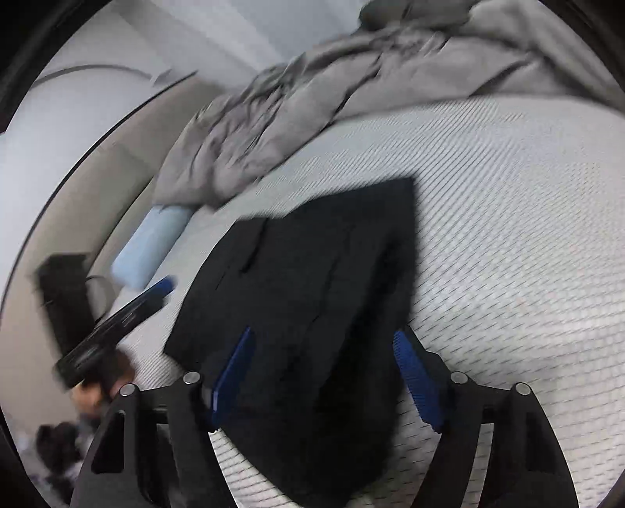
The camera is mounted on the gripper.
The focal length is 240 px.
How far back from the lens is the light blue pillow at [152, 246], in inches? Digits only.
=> 30.2
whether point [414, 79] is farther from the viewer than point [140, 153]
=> no
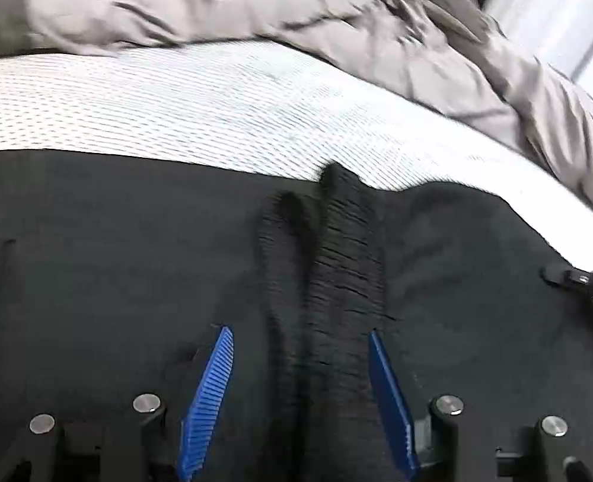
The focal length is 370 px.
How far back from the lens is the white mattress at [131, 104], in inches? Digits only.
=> 12.1
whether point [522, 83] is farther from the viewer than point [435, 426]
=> yes
